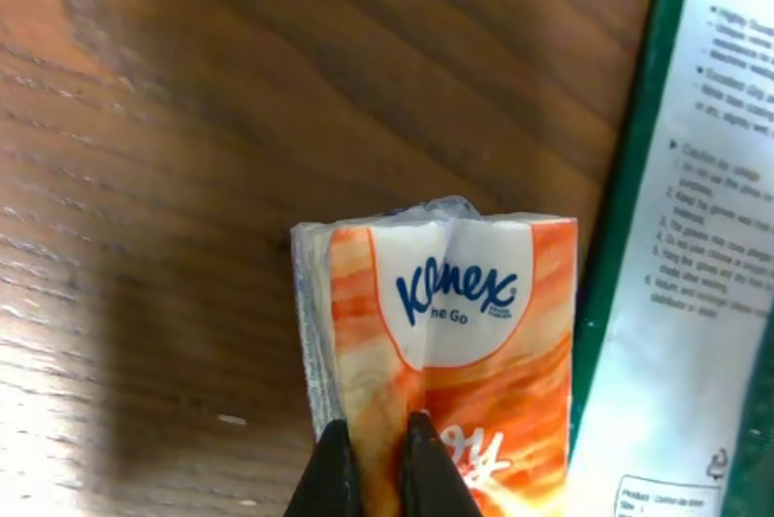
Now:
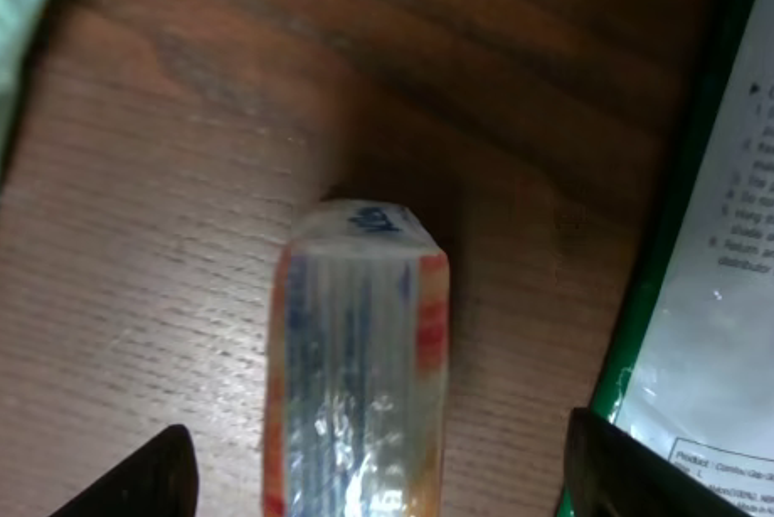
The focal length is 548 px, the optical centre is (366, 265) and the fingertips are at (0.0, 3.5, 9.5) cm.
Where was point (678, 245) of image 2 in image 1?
[620, 283]
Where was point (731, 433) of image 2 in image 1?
[663, 463]
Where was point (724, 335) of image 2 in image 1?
[654, 368]
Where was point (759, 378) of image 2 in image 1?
[681, 407]
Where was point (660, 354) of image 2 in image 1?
[609, 390]
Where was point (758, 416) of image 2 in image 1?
[680, 444]
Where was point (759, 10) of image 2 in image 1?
[673, 80]
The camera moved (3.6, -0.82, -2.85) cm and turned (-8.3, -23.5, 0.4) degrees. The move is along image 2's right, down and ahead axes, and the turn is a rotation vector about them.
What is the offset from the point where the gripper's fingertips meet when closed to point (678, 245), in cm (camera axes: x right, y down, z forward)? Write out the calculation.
Match in image 1: (620, 283)
Lens distortion: small
Without the rotation = (620, 283) rotated by (8.3, 23.5, -0.4) degrees = (986, 191)
Disparity in x = 986 − 678 = 308 px
Pixels from centre = 986 − 366 = 620 px
Depth = (focal length × move right − pixels from centre × move ahead) / disparity = (548 × 3.6 − 620 × (-2.85)) / 308 = (1972.8 − (-1767)) / 308 = 3739.8 / 308 = 12.1 cm
Right of the camera = (x − centre x) × depth / focal length = (678 − 366) × 12.1 / 548 = 6.9 cm
Down from the camera = (y − centre y) × depth / focal length = (245 − 265) × 12.1 / 548 = -0.4 cm
From the fingertips = (right, down, depth) − fingertips = (6.9, -0.4, 12.1) − (0.0, 3.5, 9.5) = (6.9, -3.9, 2.6) cm
Between the fingers? no
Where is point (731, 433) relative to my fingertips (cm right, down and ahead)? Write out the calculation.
Match in image 1: (663, 463)
Lens distortion: small
Without the rotation = (663, 463) rotated by (8.3, 23.5, -0.4) degrees = (1036, 434)
Disparity in x = 1036 − 731 = 305 px
Pixels from centre = 1036 − 366 = 670 px
Depth = (focal length × move right − pixels from centre × move ahead) / disparity = (548 × 3.6 − 670 × (-2.85)) / 305 = (1972.8 − (-1909.5)) / 305 = 3882.3 / 305 = 12.7 cm
Right of the camera ≈ 8.6 cm
Down from the camera ≈ 4.0 cm
From the fingertips = (right, down, depth) − fingertips = (8.6, 4.0, 12.7) − (0.0, 3.5, 9.5) = (8.6, 0.5, 3.2) cm
Between the fingers? no
